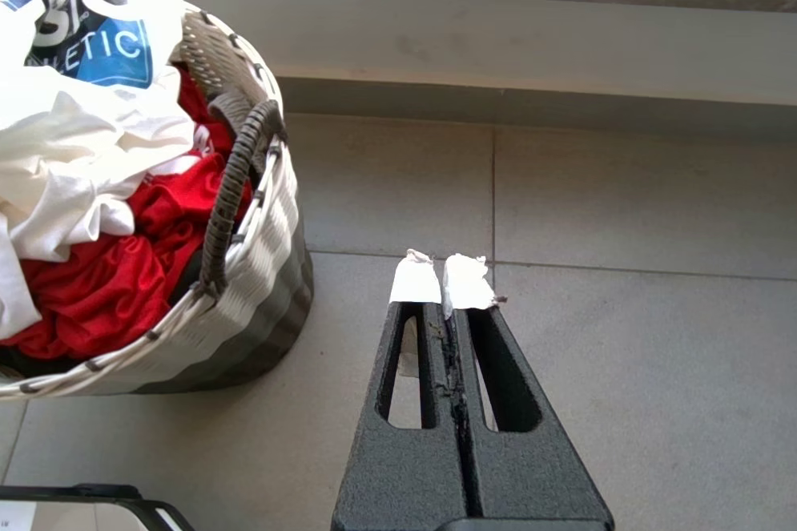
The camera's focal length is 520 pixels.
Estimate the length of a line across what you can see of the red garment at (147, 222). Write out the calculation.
True span: about 23.5 cm
Edge pixels: (35, 358), (227, 126)
Span in pixels = sqrt((227 - 35)^2 + (358 - 126)^2) = 301 px
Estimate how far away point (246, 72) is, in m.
0.418
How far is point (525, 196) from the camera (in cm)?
70.0
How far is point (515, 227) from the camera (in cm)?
68.8
